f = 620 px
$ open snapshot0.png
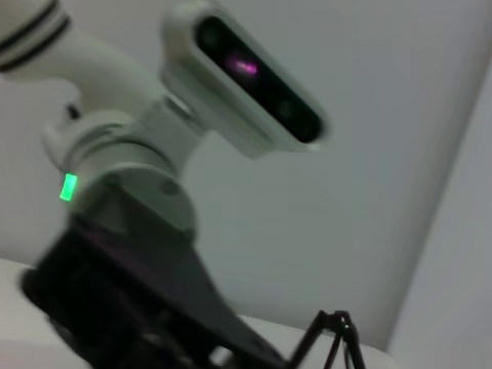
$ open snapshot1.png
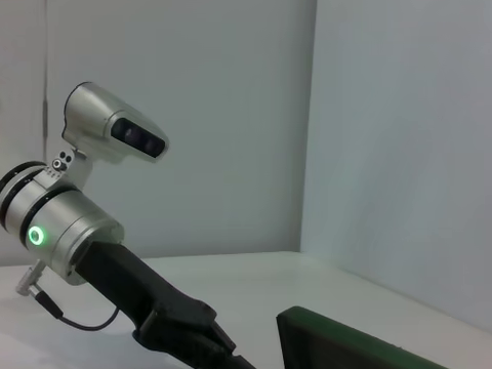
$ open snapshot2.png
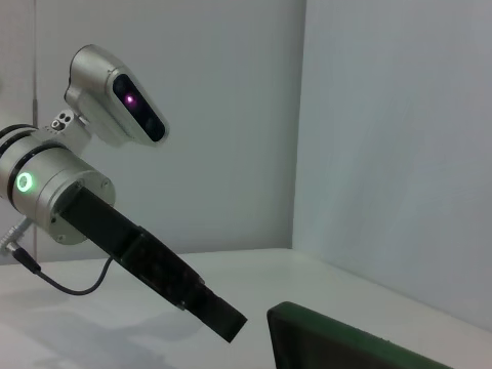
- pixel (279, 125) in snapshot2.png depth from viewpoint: 88 cm
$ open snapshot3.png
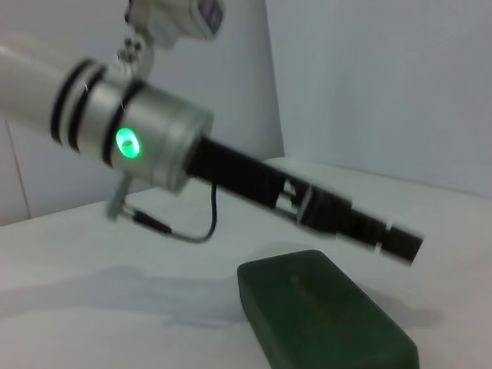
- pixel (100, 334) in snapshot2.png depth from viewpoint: 54 cm
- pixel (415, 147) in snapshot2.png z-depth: 66 cm
